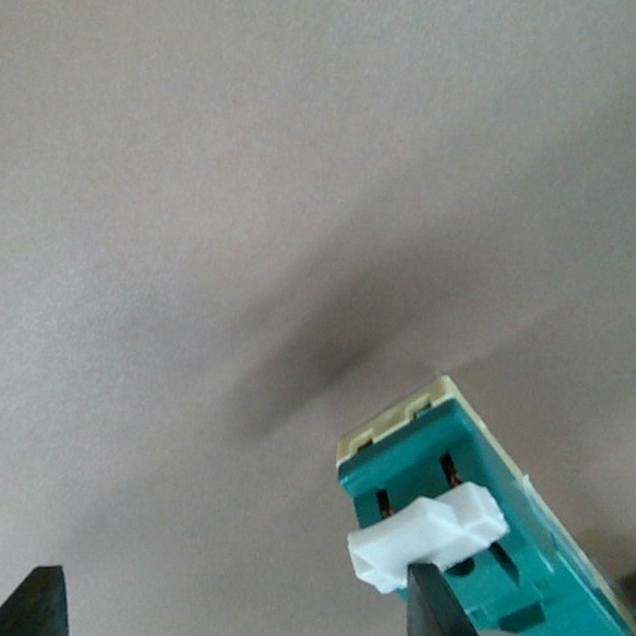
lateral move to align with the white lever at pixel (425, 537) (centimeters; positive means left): -4.9
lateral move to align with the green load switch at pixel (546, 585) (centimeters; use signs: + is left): -9.2
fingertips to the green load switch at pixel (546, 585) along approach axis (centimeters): 0.6
